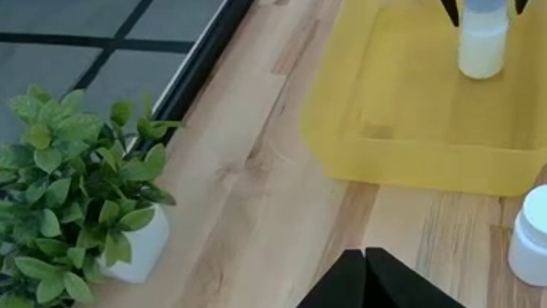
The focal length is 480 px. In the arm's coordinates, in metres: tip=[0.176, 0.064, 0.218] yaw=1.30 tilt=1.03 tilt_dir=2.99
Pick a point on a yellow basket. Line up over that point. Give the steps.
Yellow basket: pixel (410, 93)
Going straight down, the gripper lands: below the image
Offset right in the image ≈ 0.029 m
Offset up in the image ≈ 0.296 m
Image right, in the arm's axes = (cos(yaw), sin(yaw)) = (cos(1.30), sin(1.30)) = (0.267, 0.964)
Image up, in the arm's axes = (-sin(yaw), cos(yaw)) = (-0.964, 0.267)
Move = offset right · image right + offset up · image up = 0.029 · (0.267, 0.964) + 0.296 · (-0.964, 0.267) = (-0.278, 0.107) m
Goal = tip + move = (0.176, 0.064) + (-0.278, 0.107) = (-0.102, 0.171) m
Distance to move = √((-0.278)² + 0.107²) = 0.298 m
Lined up already (within 0.02 m)? 0.298 ≥ 0.02, so no
